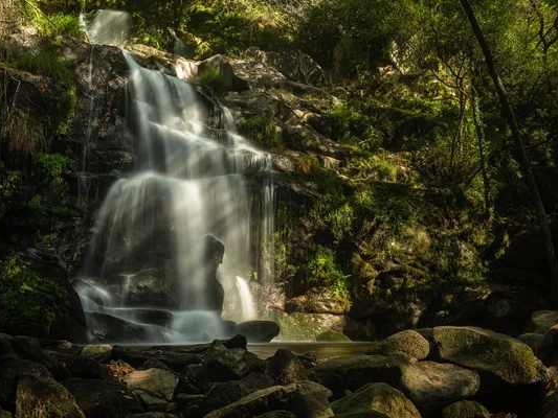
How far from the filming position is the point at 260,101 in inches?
797

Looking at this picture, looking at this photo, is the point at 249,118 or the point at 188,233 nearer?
the point at 188,233

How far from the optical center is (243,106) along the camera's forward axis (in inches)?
789

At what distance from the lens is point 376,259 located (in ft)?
50.9

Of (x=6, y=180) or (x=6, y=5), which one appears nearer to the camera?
(x=6, y=5)

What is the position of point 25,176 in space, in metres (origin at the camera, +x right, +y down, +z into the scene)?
(-6.06, -0.79, 12.43)

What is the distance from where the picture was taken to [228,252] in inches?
570

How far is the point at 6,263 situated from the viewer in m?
8.51

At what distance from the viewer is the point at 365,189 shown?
17.1 metres

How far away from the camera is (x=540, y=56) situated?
1796 centimetres

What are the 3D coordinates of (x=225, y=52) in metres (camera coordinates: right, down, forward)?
(-2.69, -7.88, 26.01)

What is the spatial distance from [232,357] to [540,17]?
58.8 ft

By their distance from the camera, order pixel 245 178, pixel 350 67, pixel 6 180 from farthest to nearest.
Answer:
1. pixel 350 67
2. pixel 245 178
3. pixel 6 180

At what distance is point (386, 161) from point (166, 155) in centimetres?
901

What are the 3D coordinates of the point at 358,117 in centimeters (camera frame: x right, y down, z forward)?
(337, -387, 2176)

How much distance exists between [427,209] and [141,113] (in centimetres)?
986

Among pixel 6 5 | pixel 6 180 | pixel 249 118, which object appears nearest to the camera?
pixel 6 5

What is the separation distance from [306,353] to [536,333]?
354 cm

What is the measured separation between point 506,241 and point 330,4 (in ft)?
53.0

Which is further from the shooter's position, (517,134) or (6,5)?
(517,134)

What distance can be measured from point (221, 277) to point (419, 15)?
47.9ft

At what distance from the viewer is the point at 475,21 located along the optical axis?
12.1m

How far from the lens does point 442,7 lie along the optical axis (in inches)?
835
